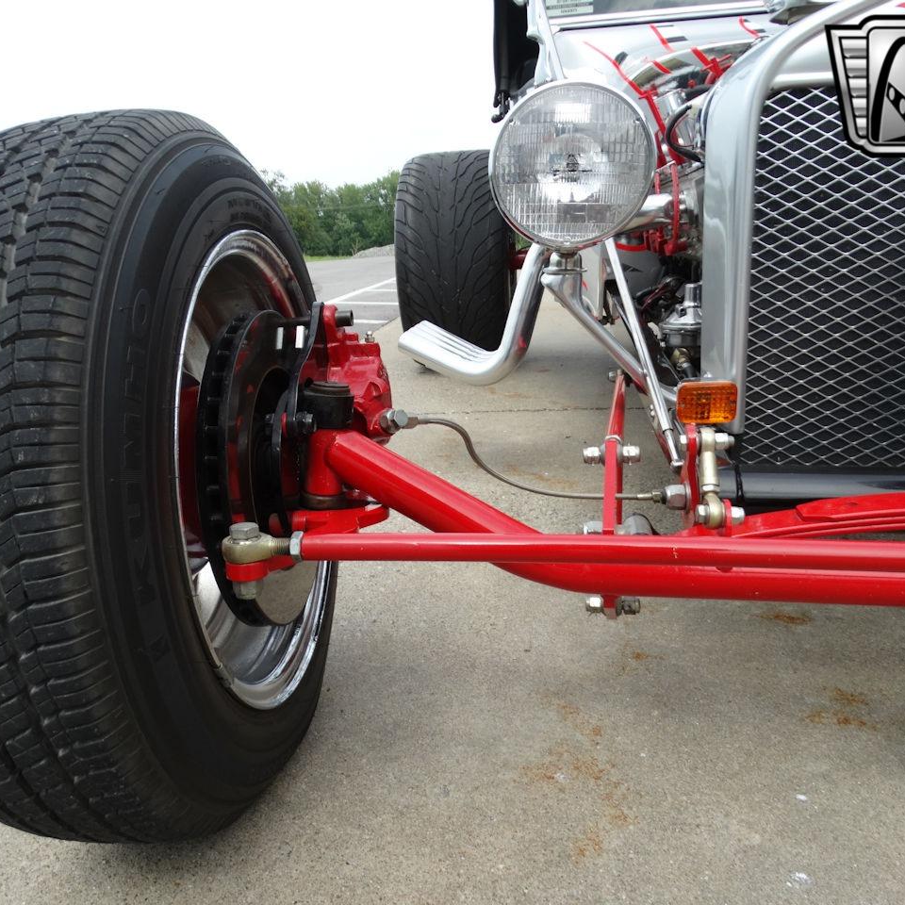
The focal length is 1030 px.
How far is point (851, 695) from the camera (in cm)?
114.9
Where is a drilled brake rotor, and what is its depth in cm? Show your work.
Location: (252, 452)
Edges: (250, 317), (255, 623)
Size in pixels = sqrt((255 - 250)**2 + (623 - 317)**2) = 306 px
Actual size ~ 29.3 cm
Depth = focal length * actual size / size in pixels = 1030 * 29.3 / 306 = 98.6 cm
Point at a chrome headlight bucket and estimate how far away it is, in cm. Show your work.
Location: (571, 164)
Edges: (518, 232), (625, 97)
Size in pixels = sqrt((625 - 518)**2 + (232 - 97)**2) = 172 px
Actual size ~ 16.4 cm
Depth = focal length * actual size / size in pixels = 1030 * 16.4 / 172 = 98.2 cm
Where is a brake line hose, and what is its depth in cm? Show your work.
Location: (415, 421)
Edges: (384, 414), (647, 499)
Size in pixels = sqrt((647 - 384)**2 + (499 - 414)**2) = 276 px
Actual size ~ 30.4 cm
Depth = focal length * actual size / size in pixels = 1030 * 30.4 / 276 = 113.4 cm
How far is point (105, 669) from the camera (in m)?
0.787
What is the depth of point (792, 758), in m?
1.051
